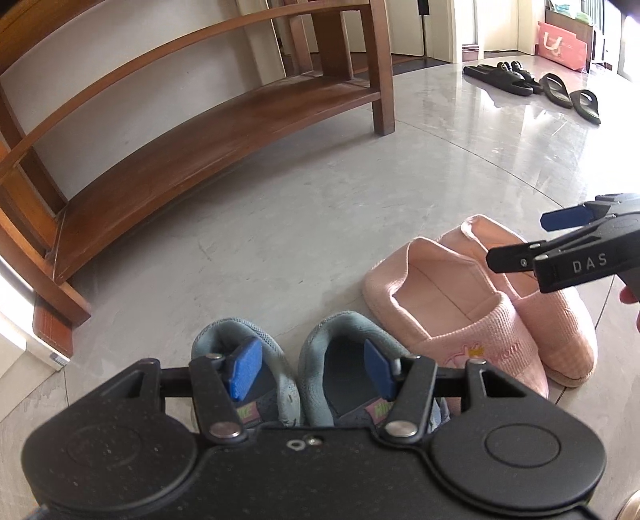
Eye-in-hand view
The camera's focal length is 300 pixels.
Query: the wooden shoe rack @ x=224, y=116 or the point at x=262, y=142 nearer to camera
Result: point at x=262, y=142
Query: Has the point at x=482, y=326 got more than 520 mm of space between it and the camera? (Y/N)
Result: N
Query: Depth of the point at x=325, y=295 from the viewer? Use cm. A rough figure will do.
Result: 34
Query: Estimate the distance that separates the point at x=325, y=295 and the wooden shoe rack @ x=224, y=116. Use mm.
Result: 413
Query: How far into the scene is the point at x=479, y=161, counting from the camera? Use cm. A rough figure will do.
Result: 45
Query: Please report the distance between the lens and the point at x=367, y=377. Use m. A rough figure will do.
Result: 0.22
